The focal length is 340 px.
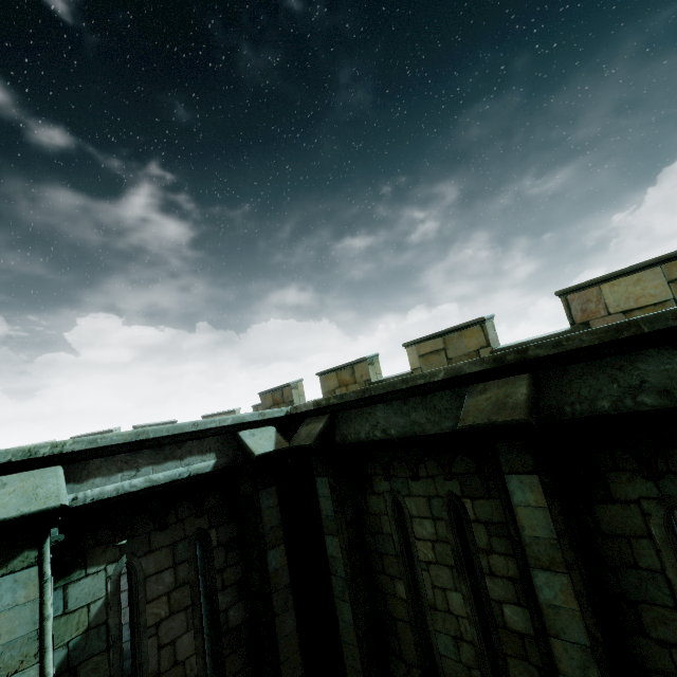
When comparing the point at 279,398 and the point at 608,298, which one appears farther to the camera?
the point at 279,398

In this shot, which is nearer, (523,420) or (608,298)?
(523,420)

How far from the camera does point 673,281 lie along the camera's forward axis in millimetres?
5617

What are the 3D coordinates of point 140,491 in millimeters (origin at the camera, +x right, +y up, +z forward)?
(-2790, -2150, 4762)

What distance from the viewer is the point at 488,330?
7.82 m

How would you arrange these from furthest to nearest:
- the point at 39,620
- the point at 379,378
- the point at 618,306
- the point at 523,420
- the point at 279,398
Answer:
the point at 279,398 → the point at 379,378 → the point at 618,306 → the point at 39,620 → the point at 523,420

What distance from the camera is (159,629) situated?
15.1ft

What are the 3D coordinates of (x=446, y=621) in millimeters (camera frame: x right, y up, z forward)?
(1481, -3866, 4625)

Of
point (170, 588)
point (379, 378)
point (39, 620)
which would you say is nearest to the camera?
point (39, 620)

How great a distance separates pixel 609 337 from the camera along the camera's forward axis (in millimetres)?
3145

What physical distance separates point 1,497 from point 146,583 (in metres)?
2.21

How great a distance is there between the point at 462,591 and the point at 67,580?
4.98 meters

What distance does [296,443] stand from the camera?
5.73 meters

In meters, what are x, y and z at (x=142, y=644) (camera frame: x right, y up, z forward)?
(-2.57, -4.02, 4.44)

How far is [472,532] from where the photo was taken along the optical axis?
14.4ft

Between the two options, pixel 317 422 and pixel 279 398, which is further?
pixel 279 398

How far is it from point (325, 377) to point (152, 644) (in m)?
7.88

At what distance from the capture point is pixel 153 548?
4.83m

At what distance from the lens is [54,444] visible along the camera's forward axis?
4.14 meters

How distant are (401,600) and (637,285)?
6.57m

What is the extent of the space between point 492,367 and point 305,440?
3.21 meters

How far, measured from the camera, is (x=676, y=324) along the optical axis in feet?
9.30

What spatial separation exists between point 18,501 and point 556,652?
5.69 metres
